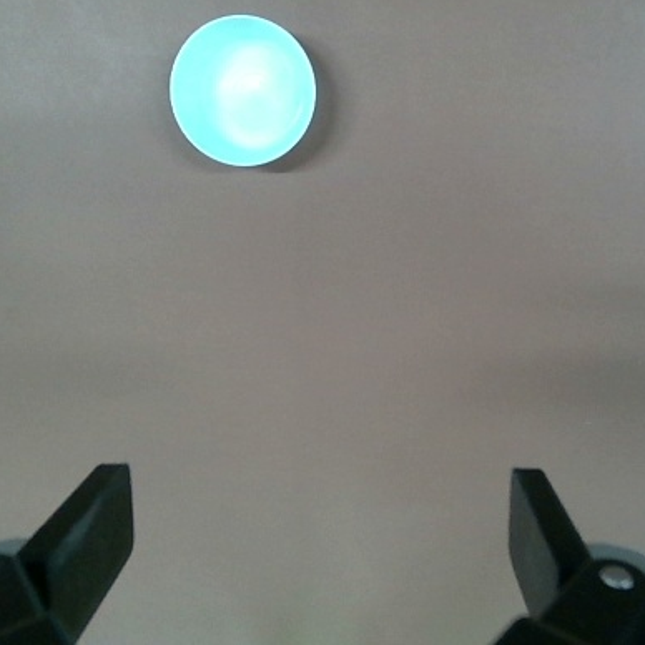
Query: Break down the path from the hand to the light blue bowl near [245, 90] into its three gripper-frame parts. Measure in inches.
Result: left 3.7 in; up 5.9 in; forward 16.2 in
